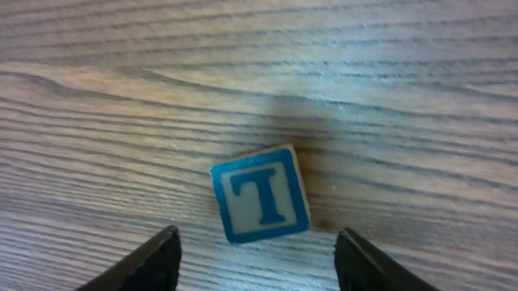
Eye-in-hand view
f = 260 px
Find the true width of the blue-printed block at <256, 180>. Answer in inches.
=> Close to 1.2 in.
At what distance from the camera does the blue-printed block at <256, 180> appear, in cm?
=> The depth is 8.9 cm.
